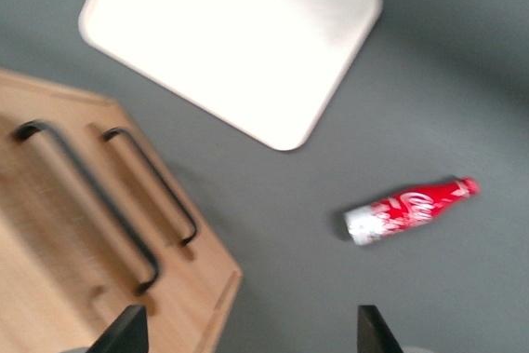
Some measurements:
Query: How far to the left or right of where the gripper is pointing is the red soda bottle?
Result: 20.9 centimeters to the right.
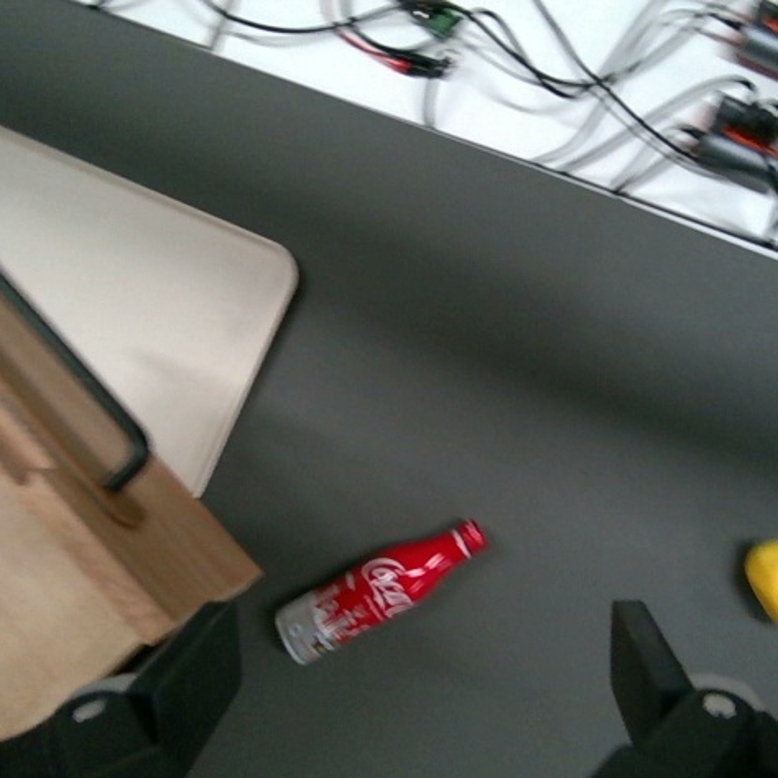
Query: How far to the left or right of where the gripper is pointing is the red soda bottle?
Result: 5.0 centimeters to the left.
